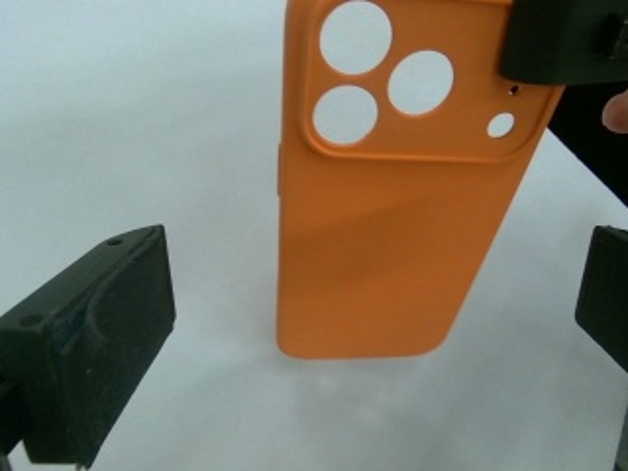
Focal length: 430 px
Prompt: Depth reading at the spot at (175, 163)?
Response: 9.1in

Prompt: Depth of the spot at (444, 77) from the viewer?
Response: 15.1in

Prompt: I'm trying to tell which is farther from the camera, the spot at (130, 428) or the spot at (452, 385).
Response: the spot at (452, 385)

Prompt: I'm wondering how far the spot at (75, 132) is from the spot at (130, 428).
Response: 5.7in

